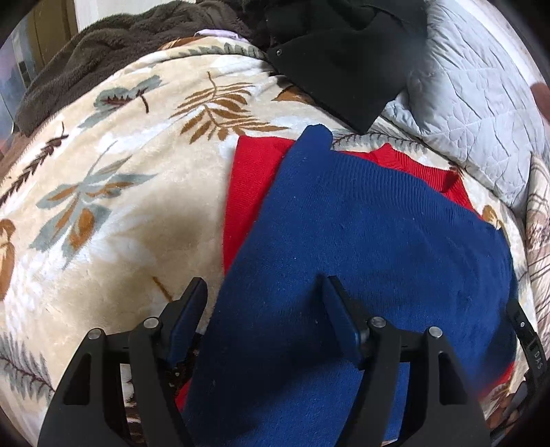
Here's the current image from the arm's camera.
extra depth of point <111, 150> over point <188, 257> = 42 mm.
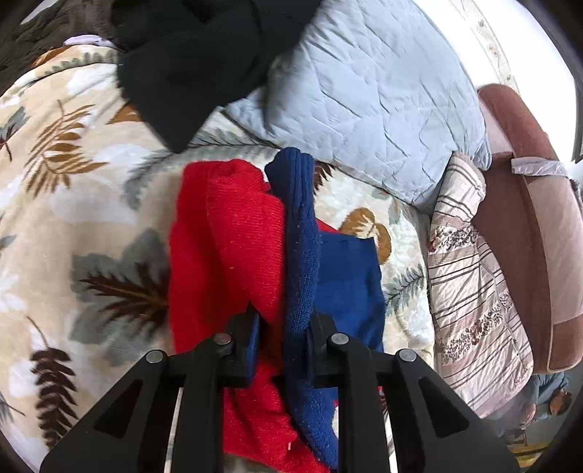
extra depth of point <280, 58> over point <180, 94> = 32 mm.
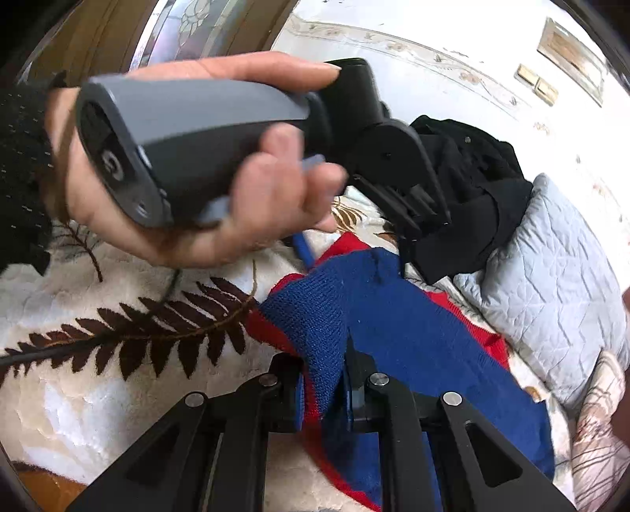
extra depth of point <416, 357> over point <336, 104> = 84 mm.
